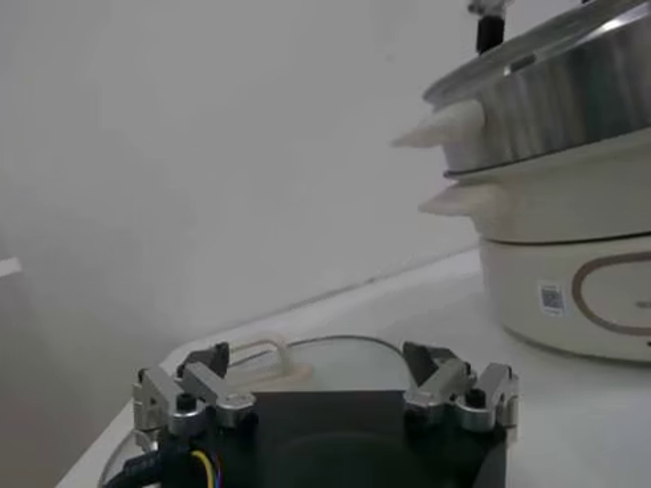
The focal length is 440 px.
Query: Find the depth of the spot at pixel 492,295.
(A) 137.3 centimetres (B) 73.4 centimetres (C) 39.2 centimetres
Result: C
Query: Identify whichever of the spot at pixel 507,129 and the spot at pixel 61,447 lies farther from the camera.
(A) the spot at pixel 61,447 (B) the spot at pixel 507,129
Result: A
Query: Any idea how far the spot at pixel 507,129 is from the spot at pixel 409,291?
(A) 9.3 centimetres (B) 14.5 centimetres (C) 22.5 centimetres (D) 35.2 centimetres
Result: D
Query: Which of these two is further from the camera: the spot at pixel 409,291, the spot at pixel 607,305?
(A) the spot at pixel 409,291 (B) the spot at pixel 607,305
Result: A
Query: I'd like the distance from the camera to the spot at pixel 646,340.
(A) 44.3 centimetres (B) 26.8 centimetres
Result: B
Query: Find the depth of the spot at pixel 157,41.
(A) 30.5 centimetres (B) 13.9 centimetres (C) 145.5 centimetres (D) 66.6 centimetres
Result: D
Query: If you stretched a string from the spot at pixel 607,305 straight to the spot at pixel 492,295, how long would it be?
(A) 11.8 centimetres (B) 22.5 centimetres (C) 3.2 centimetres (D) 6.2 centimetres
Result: A
